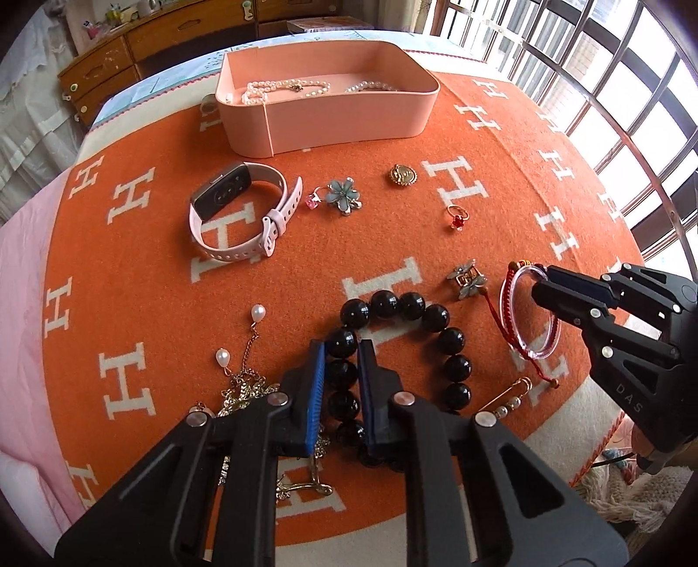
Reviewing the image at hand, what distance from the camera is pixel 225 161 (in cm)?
18.1

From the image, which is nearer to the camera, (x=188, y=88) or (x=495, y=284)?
(x=495, y=284)

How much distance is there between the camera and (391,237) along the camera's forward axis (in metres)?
0.163

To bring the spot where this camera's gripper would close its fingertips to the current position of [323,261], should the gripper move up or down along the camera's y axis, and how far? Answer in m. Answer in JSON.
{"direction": "up", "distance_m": 0.041}

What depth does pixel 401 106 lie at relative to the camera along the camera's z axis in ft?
0.554

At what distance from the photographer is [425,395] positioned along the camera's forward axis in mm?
128

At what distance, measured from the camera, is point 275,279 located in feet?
0.486

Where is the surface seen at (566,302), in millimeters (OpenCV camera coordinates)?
(132, 17, 117)

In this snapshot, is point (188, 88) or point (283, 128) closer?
point (283, 128)

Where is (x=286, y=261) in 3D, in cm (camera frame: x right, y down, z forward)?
(-3.2, -0.7, 15.3)

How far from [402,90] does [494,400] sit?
278mm

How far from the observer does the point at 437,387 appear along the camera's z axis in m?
0.130

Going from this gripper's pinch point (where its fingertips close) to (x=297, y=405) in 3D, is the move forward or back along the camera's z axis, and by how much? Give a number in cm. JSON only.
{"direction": "back", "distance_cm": 5.5}

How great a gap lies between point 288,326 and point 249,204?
0.086 m

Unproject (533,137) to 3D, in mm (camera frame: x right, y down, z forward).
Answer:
(233, -166, 234)

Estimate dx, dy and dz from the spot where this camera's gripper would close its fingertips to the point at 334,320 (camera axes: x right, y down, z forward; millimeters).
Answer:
(-4, -10, 11)

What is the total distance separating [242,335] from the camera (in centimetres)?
13.5

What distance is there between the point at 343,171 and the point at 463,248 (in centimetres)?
9.9

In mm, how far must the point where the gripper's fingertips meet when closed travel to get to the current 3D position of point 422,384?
49

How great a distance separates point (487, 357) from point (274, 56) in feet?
1.045

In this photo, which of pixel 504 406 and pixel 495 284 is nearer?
pixel 504 406

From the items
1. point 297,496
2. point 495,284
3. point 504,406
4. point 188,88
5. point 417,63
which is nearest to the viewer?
point 297,496

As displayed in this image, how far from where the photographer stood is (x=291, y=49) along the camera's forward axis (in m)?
0.198

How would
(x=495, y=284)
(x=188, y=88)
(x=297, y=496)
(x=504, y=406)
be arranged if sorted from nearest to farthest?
1. (x=297, y=496)
2. (x=504, y=406)
3. (x=495, y=284)
4. (x=188, y=88)

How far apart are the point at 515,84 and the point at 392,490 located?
2.933ft

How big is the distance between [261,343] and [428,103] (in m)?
0.206

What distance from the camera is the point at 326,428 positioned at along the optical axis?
0.119 meters
